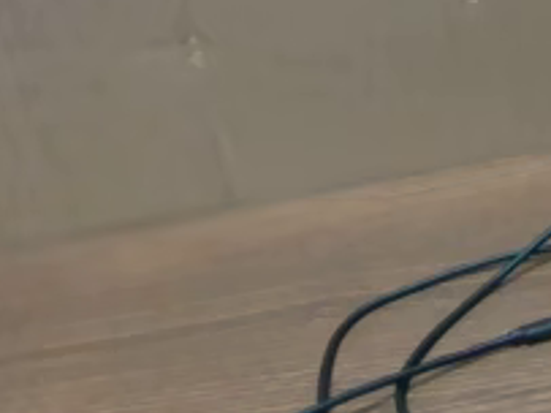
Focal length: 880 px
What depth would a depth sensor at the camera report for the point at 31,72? 0.646 metres
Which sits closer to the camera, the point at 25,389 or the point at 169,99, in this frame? the point at 25,389
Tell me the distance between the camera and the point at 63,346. 0.536 metres
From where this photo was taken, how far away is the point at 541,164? 0.579 metres
